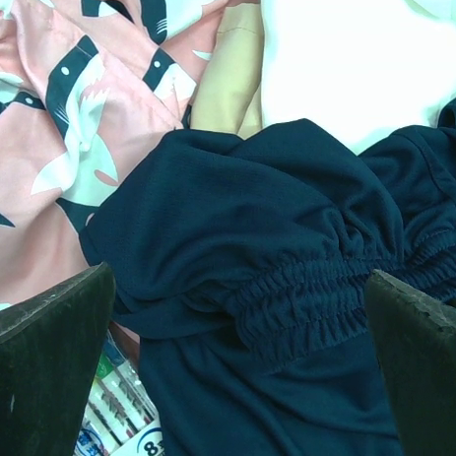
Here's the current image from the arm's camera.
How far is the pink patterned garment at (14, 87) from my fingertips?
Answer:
18.7 centimetres
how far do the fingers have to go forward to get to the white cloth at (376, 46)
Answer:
20.0 centimetres
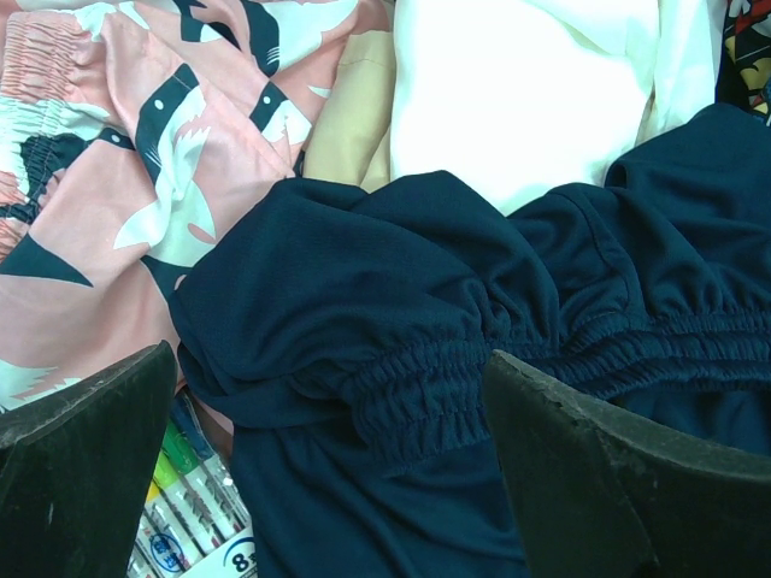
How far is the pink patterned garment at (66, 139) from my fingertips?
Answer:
18.1 centimetres
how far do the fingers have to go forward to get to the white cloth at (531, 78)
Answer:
20.2 centimetres
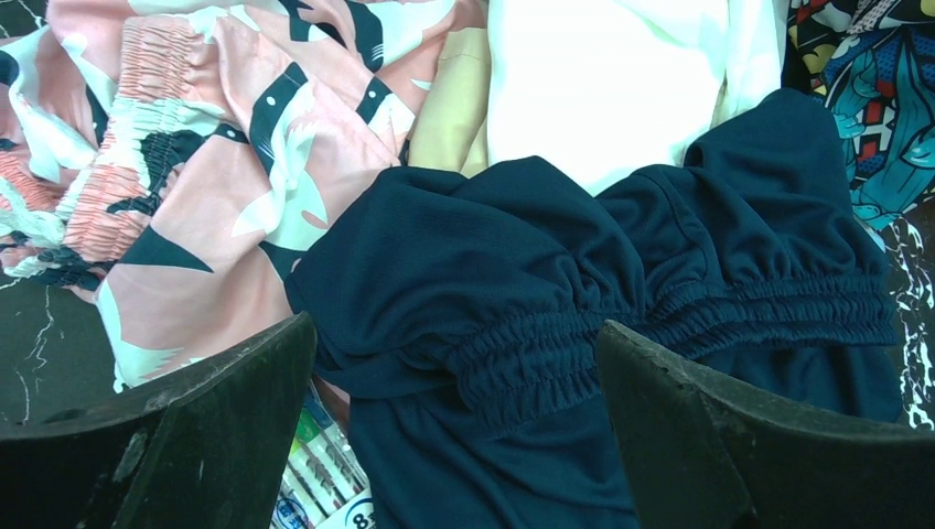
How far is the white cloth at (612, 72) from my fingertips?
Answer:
22.5 centimetres
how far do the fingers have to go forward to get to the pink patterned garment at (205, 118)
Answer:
13.4 centimetres
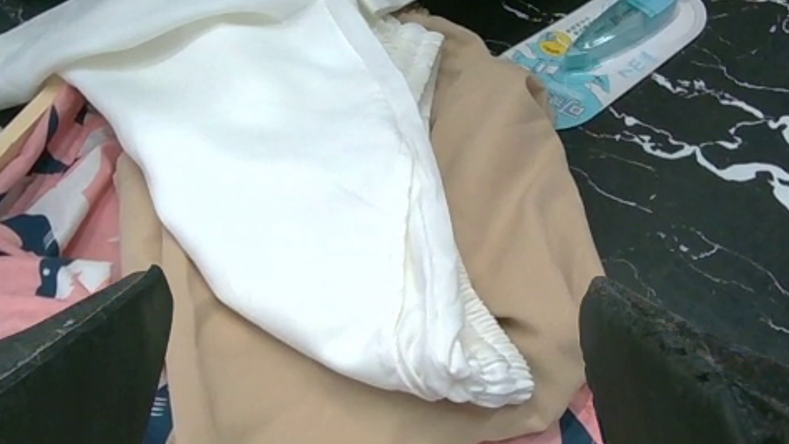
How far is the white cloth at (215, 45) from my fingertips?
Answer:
32.2 centimetres
